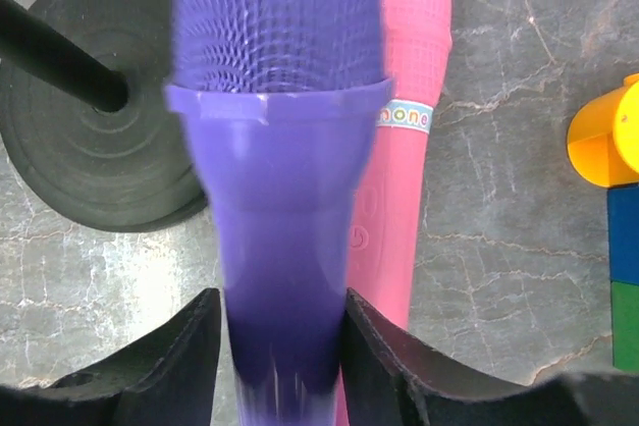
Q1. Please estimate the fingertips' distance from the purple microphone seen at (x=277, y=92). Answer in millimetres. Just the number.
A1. 80

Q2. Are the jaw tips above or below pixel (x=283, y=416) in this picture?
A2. above

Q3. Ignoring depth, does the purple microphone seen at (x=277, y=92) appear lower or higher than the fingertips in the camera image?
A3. higher

